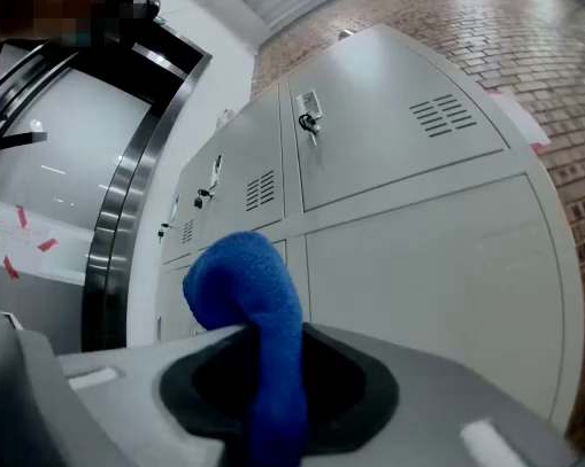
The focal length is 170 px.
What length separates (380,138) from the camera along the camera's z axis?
0.641 ft

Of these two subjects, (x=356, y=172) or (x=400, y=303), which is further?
(x=356, y=172)

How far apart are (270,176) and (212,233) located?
187mm

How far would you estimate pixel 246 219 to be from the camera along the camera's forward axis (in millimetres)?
302

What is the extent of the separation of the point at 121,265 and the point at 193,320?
16.67 inches

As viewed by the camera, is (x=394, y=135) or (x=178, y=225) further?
(x=178, y=225)

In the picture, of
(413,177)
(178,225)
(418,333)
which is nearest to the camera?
(418,333)

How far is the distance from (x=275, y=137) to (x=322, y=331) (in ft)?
1.139

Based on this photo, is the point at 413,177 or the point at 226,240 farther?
the point at 413,177

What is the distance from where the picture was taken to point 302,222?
0.757 feet

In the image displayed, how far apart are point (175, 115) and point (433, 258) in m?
1.228

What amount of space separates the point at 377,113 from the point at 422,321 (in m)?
0.261

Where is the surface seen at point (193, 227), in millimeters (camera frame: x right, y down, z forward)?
(-271, -17, 435)

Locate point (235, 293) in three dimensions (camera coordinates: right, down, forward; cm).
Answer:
(-3.4, 3.6, 9.7)

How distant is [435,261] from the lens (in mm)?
134

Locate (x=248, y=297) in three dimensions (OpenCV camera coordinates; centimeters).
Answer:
(-2.5, 3.7, 9.5)

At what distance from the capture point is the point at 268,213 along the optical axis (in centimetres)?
27.3

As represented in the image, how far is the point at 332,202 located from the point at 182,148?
0.909 meters

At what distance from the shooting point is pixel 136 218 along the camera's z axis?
0.531 m

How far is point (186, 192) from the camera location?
55.7cm

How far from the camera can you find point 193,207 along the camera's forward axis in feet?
1.557

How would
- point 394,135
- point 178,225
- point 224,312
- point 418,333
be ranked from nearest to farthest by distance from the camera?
point 224,312, point 418,333, point 394,135, point 178,225

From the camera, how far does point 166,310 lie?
0.437 m
